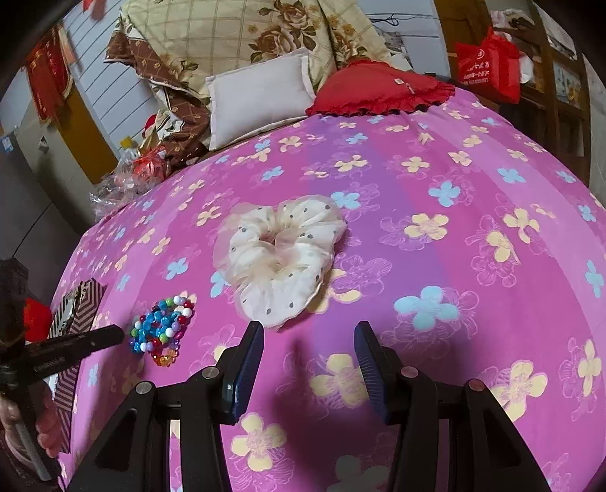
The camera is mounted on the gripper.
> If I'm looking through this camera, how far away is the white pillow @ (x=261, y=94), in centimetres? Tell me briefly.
That's 63.0 centimeters.
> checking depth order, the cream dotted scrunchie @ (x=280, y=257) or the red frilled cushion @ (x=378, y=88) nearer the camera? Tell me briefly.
The cream dotted scrunchie, it seems.
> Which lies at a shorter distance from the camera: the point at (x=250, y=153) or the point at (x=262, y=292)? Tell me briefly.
It looks like the point at (x=262, y=292) is nearer.
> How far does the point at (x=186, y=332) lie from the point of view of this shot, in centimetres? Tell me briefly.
I'd estimate 19.7 centimeters.
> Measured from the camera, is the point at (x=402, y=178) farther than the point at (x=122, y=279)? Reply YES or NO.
NO
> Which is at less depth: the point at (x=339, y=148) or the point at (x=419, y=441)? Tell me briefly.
The point at (x=419, y=441) is closer.
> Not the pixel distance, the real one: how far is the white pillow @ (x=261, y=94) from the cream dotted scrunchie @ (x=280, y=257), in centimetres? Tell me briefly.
The distance is about 75.2 centimeters.
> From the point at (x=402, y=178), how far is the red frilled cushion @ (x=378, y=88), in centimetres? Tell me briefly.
They're about 35.5 centimeters apart.
